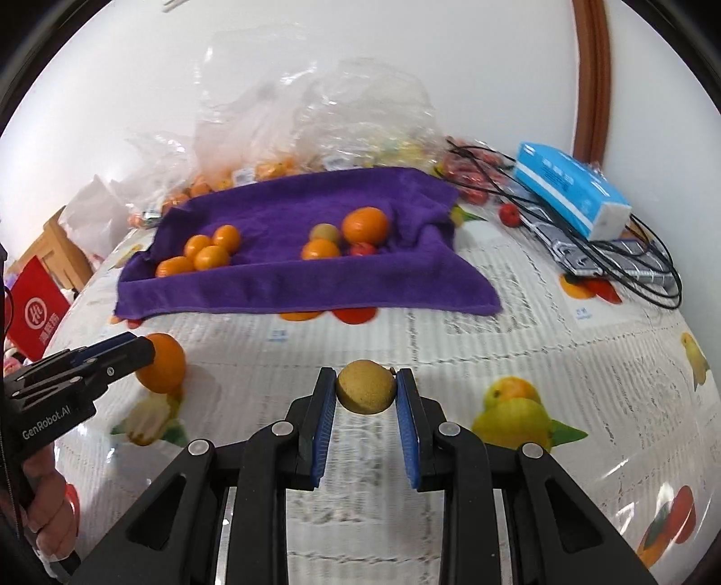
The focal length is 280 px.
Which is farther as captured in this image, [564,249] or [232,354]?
[564,249]

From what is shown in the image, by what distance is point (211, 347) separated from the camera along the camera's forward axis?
194 millimetres

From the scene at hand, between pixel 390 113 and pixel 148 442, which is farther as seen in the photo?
pixel 390 113

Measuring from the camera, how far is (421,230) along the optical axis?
22.3 centimetres

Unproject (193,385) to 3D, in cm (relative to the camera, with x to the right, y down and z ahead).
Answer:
(-12.8, 5.8, 17.0)

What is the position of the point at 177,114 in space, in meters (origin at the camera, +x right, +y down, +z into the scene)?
(-0.408, -0.417, 0.384)

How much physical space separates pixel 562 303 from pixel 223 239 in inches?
12.92

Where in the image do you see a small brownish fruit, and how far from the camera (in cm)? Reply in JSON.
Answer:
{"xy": [366, 393], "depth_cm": 10.4}

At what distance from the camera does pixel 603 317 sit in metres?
0.174

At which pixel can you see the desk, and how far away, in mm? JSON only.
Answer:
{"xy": [496, 351], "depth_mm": 172}

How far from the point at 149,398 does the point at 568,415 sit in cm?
29.9

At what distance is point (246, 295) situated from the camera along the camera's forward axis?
0.208 metres

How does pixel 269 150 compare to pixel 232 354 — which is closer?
pixel 232 354

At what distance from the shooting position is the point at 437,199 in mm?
293

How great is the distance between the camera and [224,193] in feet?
1.133

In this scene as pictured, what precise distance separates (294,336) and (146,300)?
0.558ft

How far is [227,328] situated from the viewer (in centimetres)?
20.8

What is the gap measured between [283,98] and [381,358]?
1.125 feet

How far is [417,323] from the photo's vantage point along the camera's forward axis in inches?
7.69
